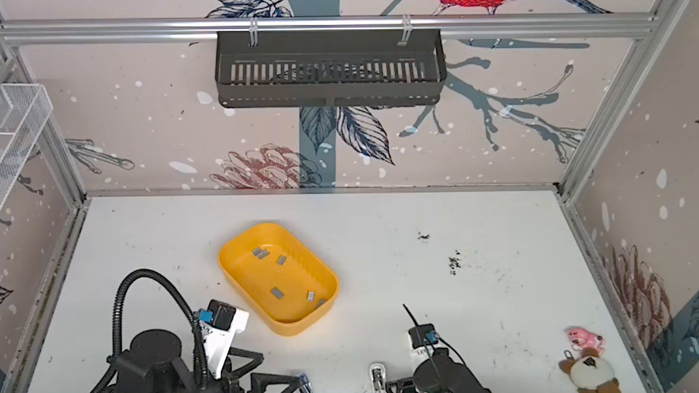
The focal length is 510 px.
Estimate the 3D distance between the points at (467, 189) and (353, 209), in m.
0.292
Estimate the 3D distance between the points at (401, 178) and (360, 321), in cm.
41.8
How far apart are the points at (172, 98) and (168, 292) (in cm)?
58.7
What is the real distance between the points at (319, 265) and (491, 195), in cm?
50.8
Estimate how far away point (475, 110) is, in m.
1.122
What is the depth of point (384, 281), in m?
1.072
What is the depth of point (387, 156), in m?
1.220
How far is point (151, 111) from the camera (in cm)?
111.6
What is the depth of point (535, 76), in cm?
104.7
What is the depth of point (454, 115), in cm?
113.2
